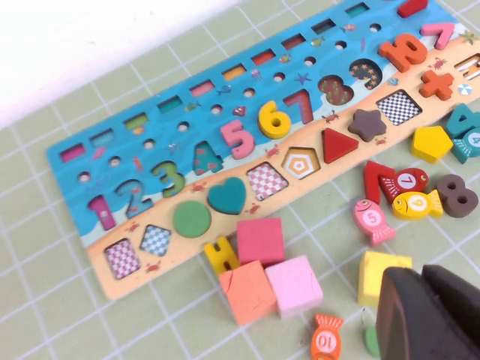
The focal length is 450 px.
### Turning the camera which way, right or left, would fail to move the yellow fish at pixel 412,205 toward the centre of the frame?
Left.

### If I poke the pink fish at pixel 369,217 on its left side, will it slide toward the centre of the photo?
No.

